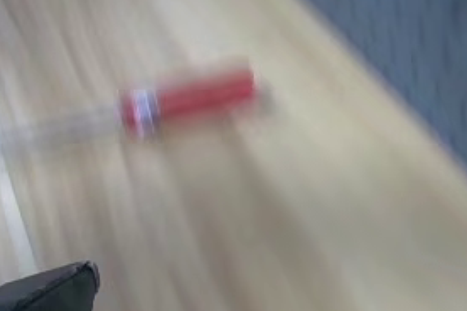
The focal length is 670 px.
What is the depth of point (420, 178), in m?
0.38
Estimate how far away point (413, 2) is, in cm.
37.0
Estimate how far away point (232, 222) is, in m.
0.36
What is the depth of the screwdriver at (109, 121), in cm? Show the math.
Actual size: about 15.2 cm
Edges: (17, 148), (254, 81)
Apparent size = sqrt((254 - 17)^2 + (148 - 81)^2) = 246 px
Depth = focal length * actual size / apparent size = 670 * 15.2 / 246 = 41.4 cm
